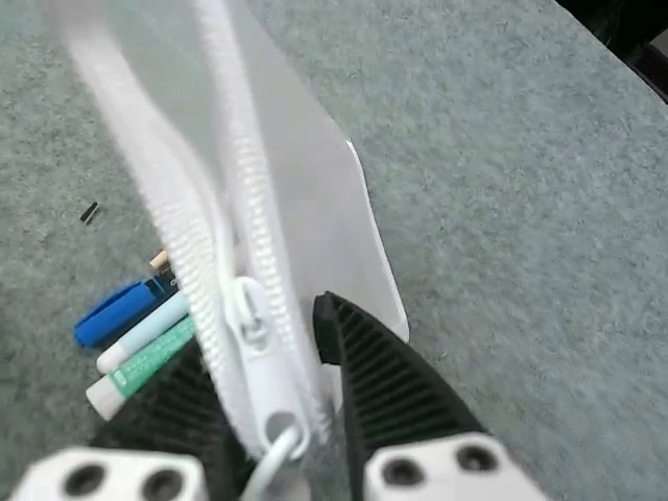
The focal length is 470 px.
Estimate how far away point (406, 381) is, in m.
0.096
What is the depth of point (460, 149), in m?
0.325
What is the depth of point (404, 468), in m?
0.076
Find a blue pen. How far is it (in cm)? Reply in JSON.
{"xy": [119, 310], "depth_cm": 23.3}
